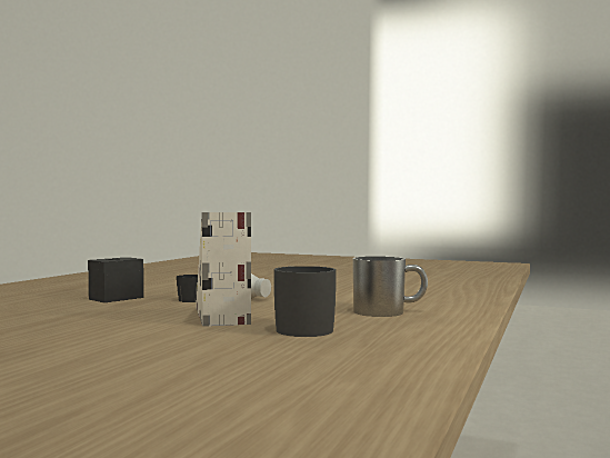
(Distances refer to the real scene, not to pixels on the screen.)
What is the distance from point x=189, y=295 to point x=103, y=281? 13.8 centimetres
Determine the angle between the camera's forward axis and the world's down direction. 88 degrees
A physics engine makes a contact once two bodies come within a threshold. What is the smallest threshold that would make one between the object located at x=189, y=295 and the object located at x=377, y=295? 25.4 centimetres
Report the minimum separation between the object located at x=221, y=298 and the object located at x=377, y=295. 15.9 centimetres
